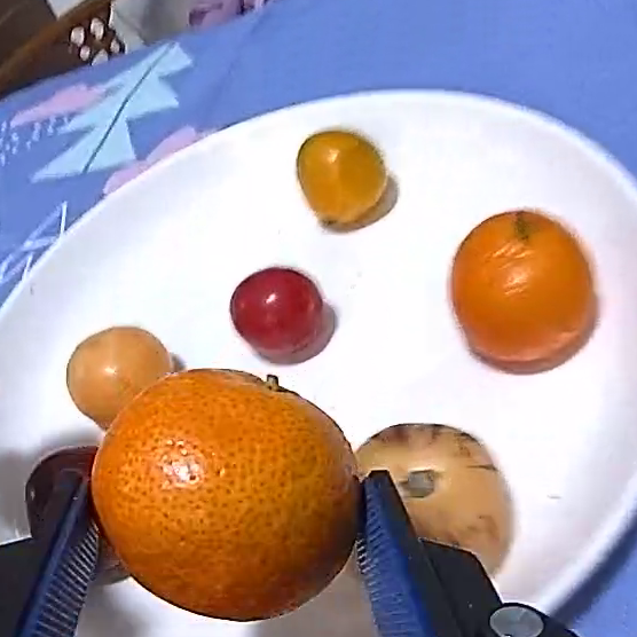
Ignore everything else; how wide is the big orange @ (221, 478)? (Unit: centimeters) About 4.3 centimeters
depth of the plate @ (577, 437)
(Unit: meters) About 0.179 meters
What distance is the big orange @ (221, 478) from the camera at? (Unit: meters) About 0.101 meters
